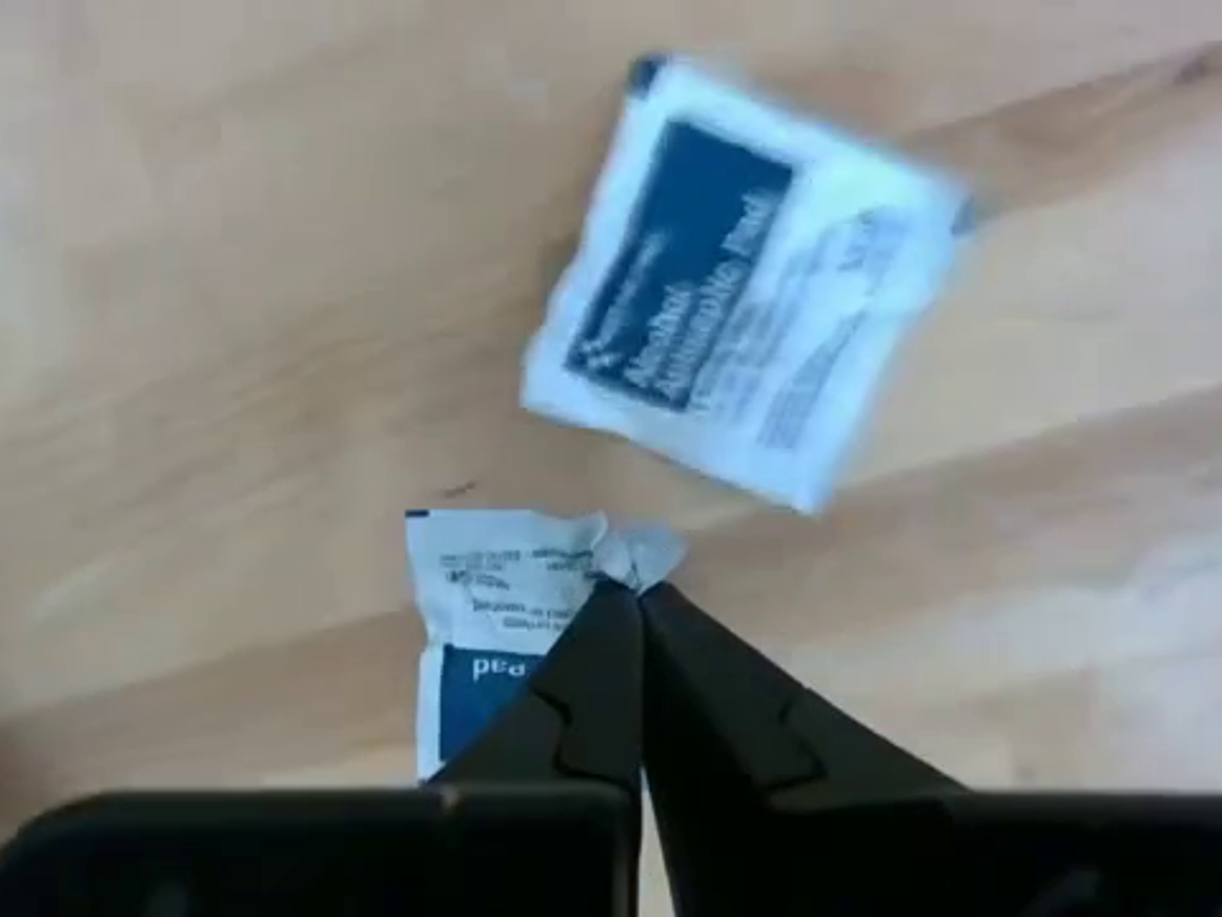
A gripper closing on the alcohol wipe packet @ [770, 238] needs an opening of about 47 mm.
